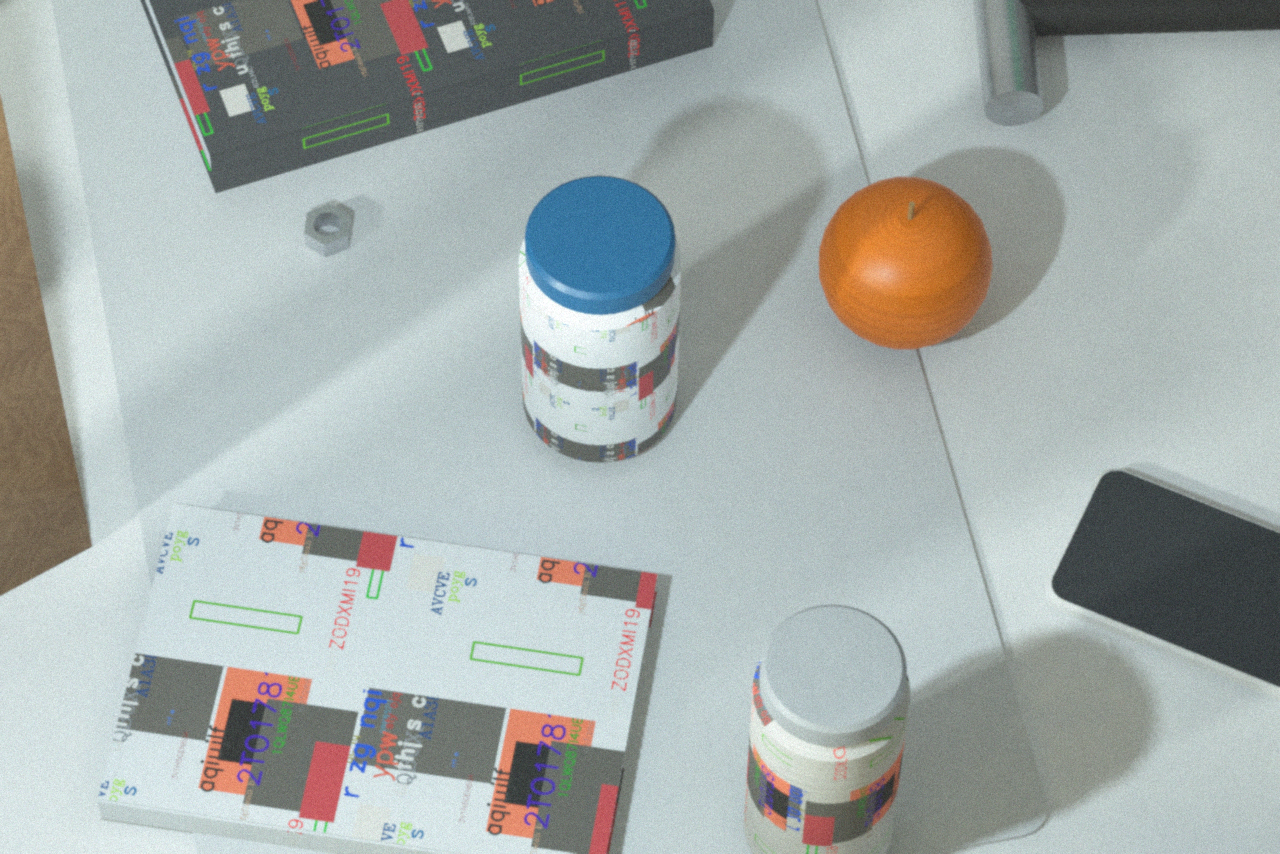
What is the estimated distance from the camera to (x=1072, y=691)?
1.74m

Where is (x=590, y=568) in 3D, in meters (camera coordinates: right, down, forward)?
(-0.021, 0.059, 1.745)

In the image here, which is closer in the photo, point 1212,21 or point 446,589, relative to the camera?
point 446,589

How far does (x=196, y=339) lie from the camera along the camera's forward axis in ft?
5.98

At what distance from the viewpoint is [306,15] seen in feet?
6.17

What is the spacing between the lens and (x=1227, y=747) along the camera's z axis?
1724 mm

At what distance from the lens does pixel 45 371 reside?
1.65 m

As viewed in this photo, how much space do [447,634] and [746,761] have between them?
0.13 meters

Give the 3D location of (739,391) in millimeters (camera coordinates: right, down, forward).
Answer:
(43, -15, 1810)

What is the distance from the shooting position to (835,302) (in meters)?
1.79

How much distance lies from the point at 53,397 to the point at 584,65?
337 mm

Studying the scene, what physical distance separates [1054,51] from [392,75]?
30.3cm

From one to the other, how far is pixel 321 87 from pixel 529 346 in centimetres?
19.3

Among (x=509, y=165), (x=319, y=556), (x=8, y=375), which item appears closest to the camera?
(x=8, y=375)

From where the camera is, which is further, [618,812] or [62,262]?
[62,262]

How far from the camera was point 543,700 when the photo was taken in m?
1.71

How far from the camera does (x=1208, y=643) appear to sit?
5.709 feet
